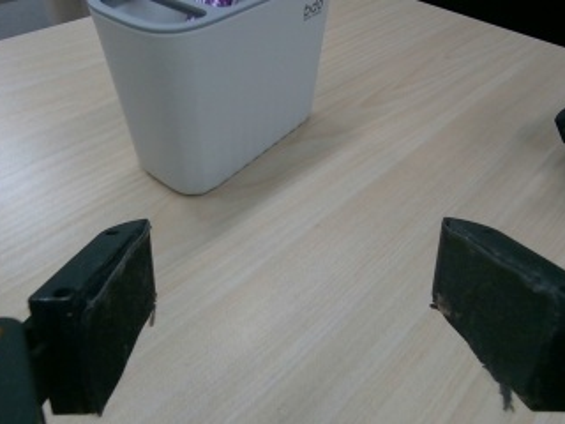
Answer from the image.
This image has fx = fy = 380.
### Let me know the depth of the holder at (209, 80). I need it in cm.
Somewhere near 21 cm.

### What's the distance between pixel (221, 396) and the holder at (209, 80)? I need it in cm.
Roughly 16 cm.

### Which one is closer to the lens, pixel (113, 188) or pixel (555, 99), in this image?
Pixel (113, 188) is in front.

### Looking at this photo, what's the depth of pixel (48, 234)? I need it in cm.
Close to 23 cm.

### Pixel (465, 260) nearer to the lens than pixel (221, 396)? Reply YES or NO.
YES

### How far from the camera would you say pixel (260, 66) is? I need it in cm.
Pixel (260, 66) sits about 23 cm away.

